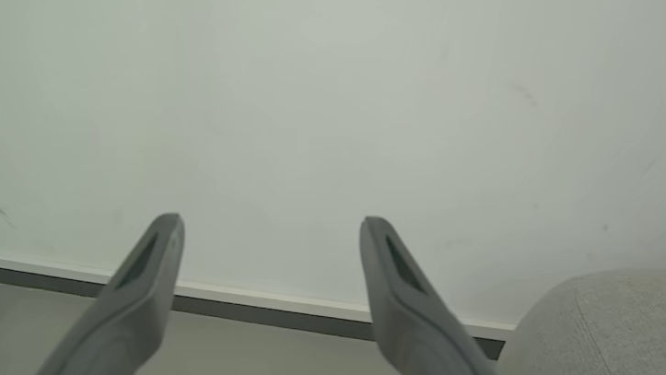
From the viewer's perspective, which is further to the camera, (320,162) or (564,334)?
(320,162)

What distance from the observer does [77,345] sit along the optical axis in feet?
0.22

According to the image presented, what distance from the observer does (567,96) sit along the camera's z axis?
59.6 centimetres

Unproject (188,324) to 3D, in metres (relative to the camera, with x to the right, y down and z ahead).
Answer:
(-0.277, 0.262, 0.820)

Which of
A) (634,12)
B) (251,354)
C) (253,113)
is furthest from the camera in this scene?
(251,354)

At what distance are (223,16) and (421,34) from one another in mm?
266

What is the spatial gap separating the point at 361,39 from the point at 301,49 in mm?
81

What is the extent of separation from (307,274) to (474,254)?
0.886ft

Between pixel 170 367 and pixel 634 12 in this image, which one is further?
pixel 170 367

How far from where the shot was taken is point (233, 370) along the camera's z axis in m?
0.73

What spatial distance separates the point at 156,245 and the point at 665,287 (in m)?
0.43

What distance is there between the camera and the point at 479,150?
640mm

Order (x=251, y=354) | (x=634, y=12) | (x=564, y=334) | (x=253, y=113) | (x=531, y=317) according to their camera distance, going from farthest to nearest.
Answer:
1. (x=251, y=354)
2. (x=253, y=113)
3. (x=634, y=12)
4. (x=531, y=317)
5. (x=564, y=334)

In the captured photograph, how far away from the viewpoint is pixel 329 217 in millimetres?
718

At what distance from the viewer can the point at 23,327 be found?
0.79 m

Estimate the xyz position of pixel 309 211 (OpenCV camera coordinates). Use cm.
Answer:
(-4.1, 3.8, 71.7)

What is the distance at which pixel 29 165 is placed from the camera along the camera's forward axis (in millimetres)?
762

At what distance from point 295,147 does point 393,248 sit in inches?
23.13

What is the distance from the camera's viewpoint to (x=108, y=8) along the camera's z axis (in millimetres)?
626

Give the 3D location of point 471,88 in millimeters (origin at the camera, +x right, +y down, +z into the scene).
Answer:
(175, -128, 608)

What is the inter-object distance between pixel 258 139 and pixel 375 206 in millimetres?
206

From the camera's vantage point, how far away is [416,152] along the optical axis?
654mm

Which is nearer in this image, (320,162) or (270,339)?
(320,162)
